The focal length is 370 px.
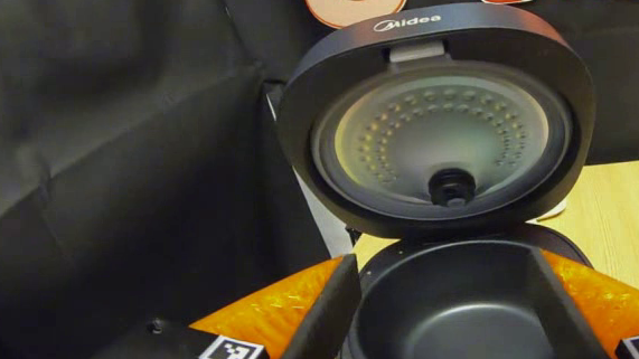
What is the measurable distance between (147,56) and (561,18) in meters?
0.849

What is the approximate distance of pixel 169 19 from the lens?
73.3 centimetres

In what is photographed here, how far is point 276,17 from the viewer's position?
85.2 cm

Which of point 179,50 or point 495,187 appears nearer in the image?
point 495,187

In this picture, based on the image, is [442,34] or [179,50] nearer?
[442,34]

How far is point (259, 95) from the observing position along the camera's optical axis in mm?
1022

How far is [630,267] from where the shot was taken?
344 millimetres

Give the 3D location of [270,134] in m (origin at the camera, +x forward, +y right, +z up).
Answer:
(1.091, -0.154, 0.148)

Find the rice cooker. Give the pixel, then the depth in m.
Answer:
(454, 338), 0.350 m

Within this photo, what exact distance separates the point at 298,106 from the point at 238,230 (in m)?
0.794

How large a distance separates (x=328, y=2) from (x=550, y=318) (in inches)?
31.62

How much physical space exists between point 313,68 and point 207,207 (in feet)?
2.402

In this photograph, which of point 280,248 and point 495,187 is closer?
point 495,187

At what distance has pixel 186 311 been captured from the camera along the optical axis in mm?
782

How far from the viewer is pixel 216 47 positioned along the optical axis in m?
0.870

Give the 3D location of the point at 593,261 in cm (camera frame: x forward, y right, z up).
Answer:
(39.5, 37.1, -15.8)

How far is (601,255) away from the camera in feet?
1.290

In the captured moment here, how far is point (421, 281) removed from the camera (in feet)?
1.214
